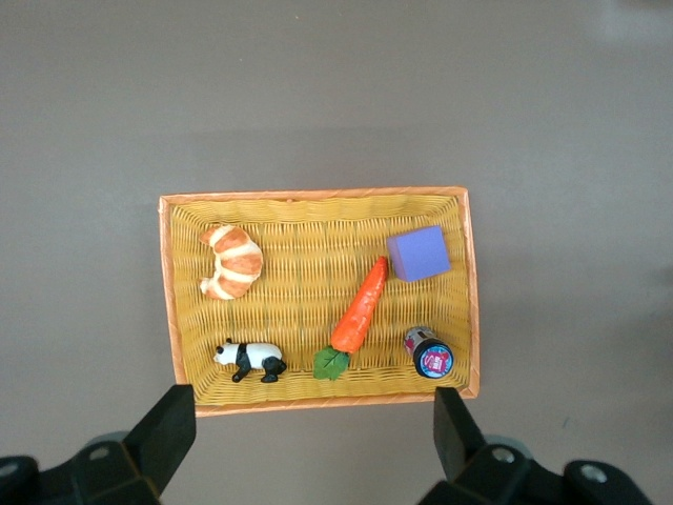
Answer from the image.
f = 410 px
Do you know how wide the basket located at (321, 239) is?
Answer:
Around 0.279 m across.
